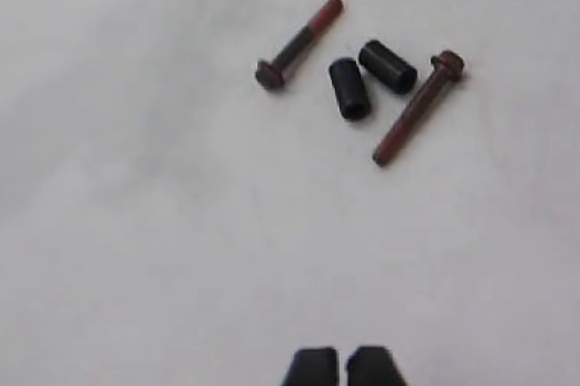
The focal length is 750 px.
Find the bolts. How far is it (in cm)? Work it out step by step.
Pixel: (299, 44)
Endpoints: (261, 84), (343, 3)
Span in the image = √((343 - 261)² + (84 - 3)²) = 115 px
True span ≈ 7.6 cm
Distance = focal length × true span / span in the image = 750 × 7.6 / 115 = 49.6 cm
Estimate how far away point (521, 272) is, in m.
0.364
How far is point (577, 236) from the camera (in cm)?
36.4
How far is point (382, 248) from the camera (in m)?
0.391
